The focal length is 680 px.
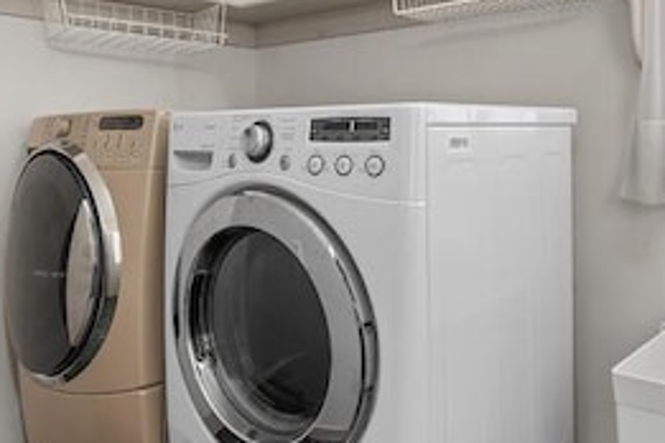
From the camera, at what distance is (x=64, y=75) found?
2.08 meters

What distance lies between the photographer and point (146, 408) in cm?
157

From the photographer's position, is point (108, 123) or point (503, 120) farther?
point (108, 123)

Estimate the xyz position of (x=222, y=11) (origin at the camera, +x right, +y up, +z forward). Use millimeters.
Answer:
(-369, 733, 2294)

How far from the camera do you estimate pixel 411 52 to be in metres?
2.08

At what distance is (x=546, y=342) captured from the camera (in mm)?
1522

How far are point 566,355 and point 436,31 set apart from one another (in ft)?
3.29

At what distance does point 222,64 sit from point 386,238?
63.5 inches

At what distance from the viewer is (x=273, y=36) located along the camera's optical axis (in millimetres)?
2531

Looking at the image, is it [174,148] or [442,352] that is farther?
[174,148]

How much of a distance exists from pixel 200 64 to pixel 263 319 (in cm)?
131

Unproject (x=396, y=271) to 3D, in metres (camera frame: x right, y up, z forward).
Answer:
(0.11, -0.07, 1.11)

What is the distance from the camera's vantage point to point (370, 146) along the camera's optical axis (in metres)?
1.13

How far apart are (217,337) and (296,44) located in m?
1.32

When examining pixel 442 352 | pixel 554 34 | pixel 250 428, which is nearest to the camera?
pixel 442 352

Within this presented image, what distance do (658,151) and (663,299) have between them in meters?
0.36

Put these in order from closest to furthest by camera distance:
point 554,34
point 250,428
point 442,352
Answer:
point 442,352 → point 250,428 → point 554,34

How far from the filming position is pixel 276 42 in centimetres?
253

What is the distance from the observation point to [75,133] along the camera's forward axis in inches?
67.2

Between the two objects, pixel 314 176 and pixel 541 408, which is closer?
pixel 314 176

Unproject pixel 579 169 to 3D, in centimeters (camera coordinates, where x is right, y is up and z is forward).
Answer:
(65, 14, 173)

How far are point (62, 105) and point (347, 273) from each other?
1.31 metres

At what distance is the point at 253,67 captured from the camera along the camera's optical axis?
8.64 ft
